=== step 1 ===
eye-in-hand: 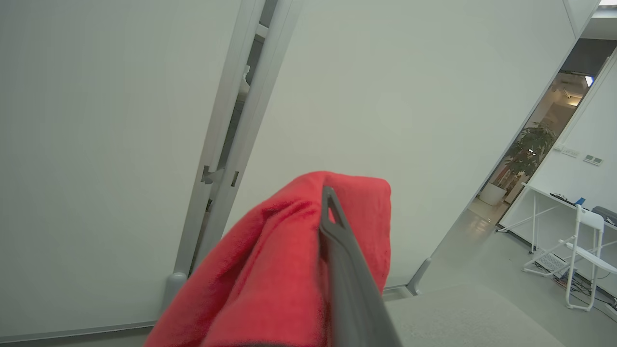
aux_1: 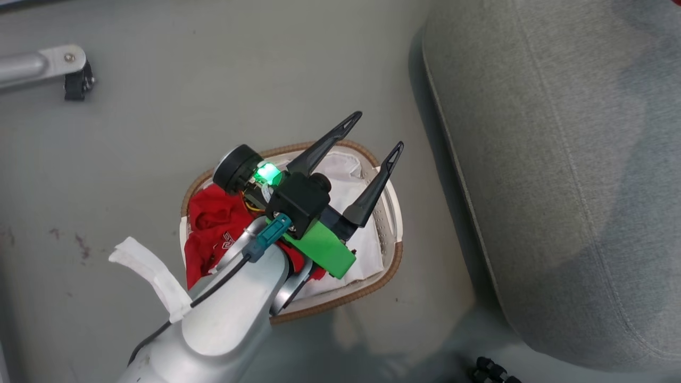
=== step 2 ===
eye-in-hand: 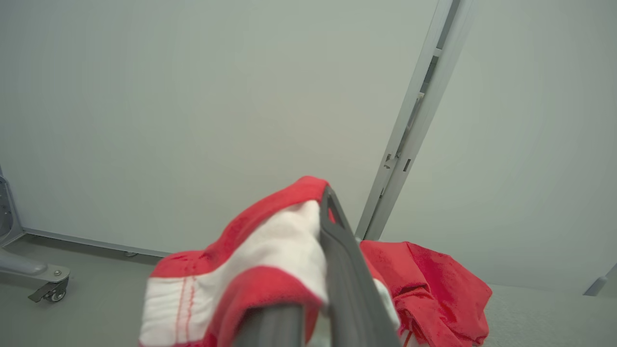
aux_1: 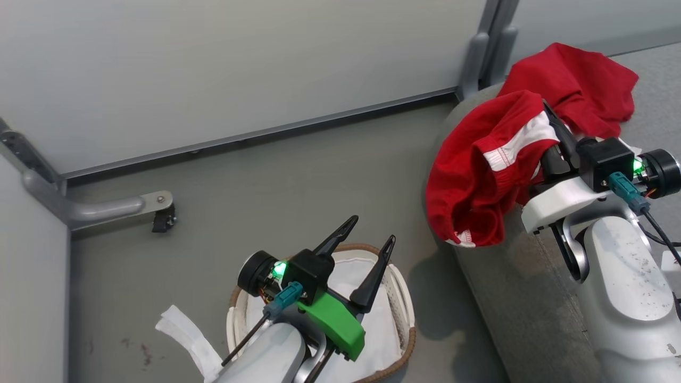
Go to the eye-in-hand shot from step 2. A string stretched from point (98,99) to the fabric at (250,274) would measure 66.1 cm.
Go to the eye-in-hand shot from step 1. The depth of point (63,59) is 28.6 cm.
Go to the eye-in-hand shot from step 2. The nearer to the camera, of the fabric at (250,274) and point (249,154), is the fabric at (250,274).
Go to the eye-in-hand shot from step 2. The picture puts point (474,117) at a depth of 56.2 cm.
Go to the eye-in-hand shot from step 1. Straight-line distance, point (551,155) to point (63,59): 362.0 cm.
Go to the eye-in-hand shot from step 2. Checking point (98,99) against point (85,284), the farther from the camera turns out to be point (85,284).
